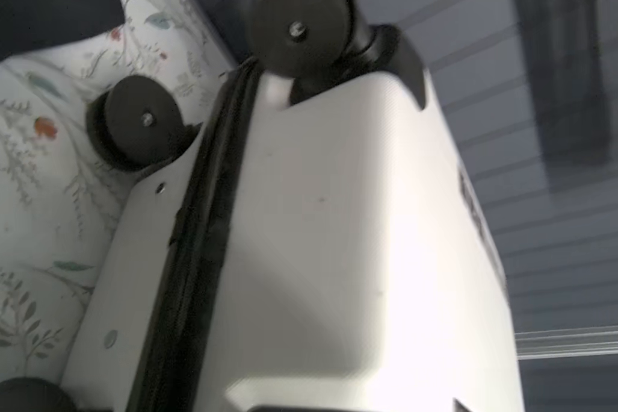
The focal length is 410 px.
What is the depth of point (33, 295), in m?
0.247
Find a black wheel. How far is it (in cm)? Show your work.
Position in the image: (301, 9)
Endpoints: (247, 20), (351, 20)
Size in the image = 351 - 247 = 104 px
Actual size ≈ 5.8 cm
Depth = focal length * actual size / size in the image = 410 * 5.8 / 104 = 22.9 cm
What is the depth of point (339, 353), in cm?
14.5
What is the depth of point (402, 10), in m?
0.424
